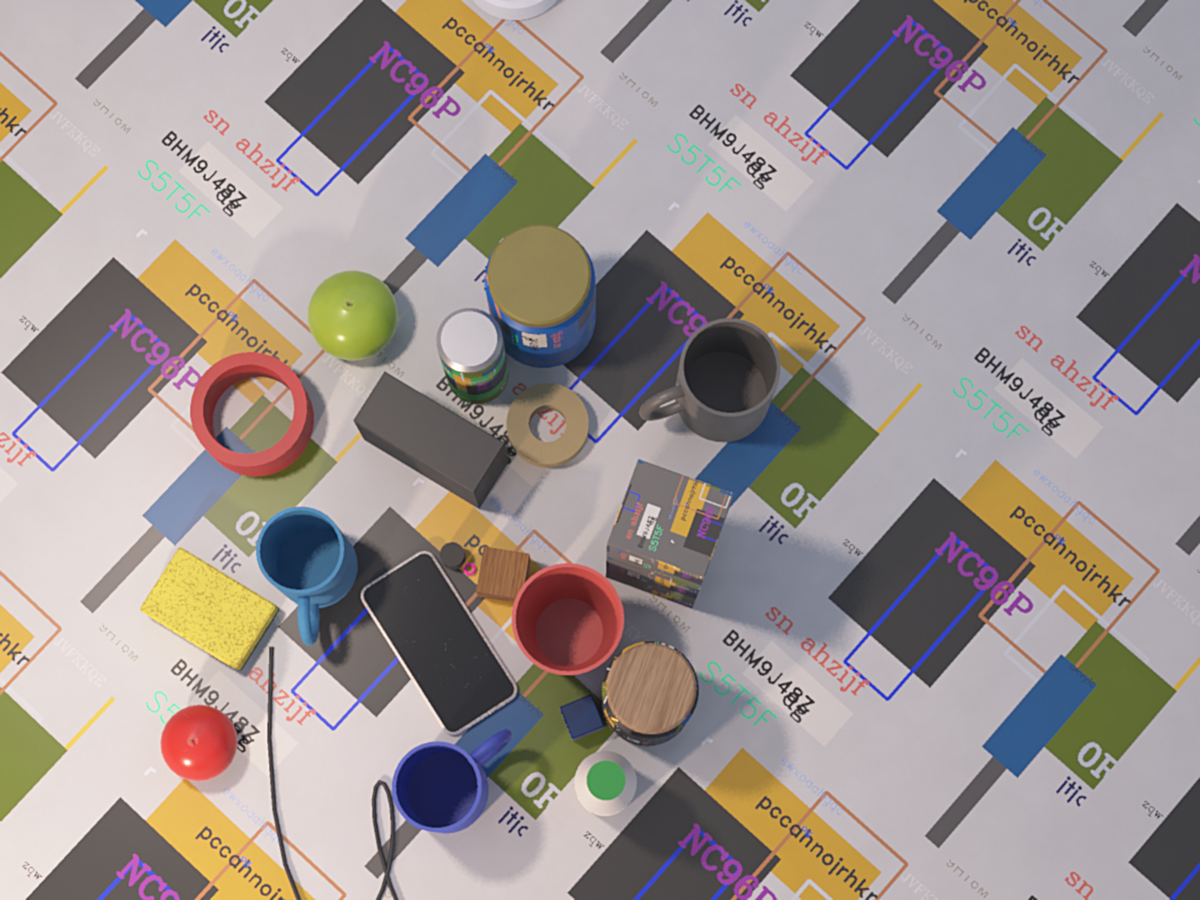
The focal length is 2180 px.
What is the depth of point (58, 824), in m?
1.802
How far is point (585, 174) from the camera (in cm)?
190.5
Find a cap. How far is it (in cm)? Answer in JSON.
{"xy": [452, 555], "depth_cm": 182.2}
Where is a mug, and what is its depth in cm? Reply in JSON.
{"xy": [444, 784], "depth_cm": 180.5}
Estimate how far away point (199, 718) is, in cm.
176.6
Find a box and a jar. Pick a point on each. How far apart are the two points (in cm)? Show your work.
Box: at (432, 440), depth ~ 177.4 cm
Jar: at (542, 295), depth ~ 173.1 cm
Gap across the image ~ 14.6 cm
Depth gap = 177.4 - 173.1 = 4.3 cm
Distance = sqrt(gap across the image**2 + depth gap**2) = sqrt(14.6**2 + 4.3**2) = 15.2 cm
